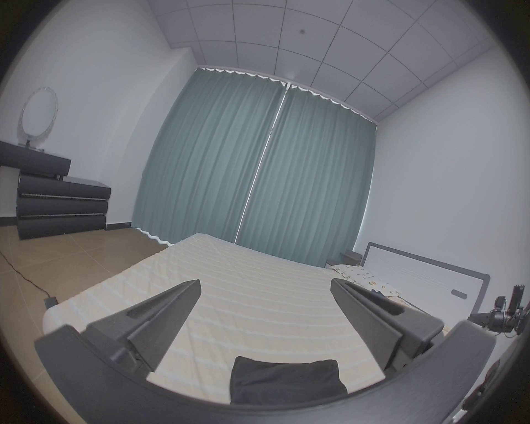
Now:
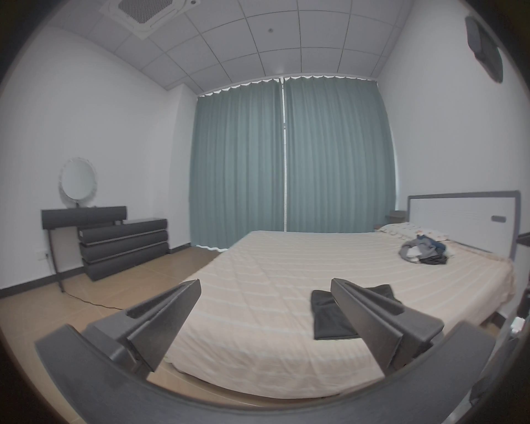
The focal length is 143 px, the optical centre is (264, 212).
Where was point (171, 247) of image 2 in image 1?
[107, 222]
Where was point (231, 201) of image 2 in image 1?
[186, 191]
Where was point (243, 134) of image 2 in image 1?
[225, 123]
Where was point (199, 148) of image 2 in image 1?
[175, 122]
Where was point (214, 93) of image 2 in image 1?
[215, 71]
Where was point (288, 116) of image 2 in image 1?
[279, 123]
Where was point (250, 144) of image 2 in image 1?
[228, 137]
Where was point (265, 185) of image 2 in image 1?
[228, 185]
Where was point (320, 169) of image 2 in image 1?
[291, 188]
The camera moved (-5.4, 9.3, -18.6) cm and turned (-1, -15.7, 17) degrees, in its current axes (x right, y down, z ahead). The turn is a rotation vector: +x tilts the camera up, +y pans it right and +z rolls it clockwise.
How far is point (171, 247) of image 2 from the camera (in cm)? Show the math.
Same point in image 1: (107, 222)
Lens distortion: too large to triangulate
Depth by eye ≈ 193.2 cm
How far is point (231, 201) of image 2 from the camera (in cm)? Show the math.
Same point in image 1: (186, 191)
Lens distortion: too large to triangulate
Depth by eye ≈ 218.3 cm
